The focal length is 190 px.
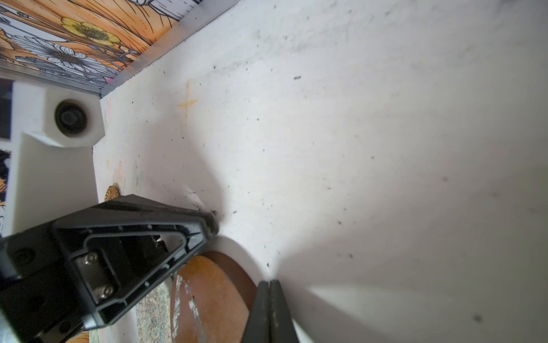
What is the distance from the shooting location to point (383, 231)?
0.067 meters

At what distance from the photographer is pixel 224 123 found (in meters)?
0.126

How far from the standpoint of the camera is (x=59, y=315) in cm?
10.6

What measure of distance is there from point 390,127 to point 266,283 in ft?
0.257

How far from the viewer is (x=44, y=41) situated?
30.3 cm

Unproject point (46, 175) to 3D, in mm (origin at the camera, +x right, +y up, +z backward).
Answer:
(-134, 4, -116)

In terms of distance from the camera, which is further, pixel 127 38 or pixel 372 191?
pixel 127 38

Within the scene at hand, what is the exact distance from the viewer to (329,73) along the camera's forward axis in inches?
3.12

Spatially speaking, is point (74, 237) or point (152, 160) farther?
point (152, 160)

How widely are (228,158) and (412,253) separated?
0.333 feet

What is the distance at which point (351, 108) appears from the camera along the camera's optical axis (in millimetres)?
73

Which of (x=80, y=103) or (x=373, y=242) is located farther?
(x=80, y=103)

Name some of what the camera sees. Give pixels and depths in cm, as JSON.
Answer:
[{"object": "faint orange cross", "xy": [187, 103], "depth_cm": 16.1}]

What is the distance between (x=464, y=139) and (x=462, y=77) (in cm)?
1.6

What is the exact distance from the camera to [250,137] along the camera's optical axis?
0.110 m

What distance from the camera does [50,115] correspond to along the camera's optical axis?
10.6cm

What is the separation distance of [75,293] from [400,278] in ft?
0.550

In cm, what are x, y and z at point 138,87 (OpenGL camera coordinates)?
(-16.8, 11.4, -24.9)
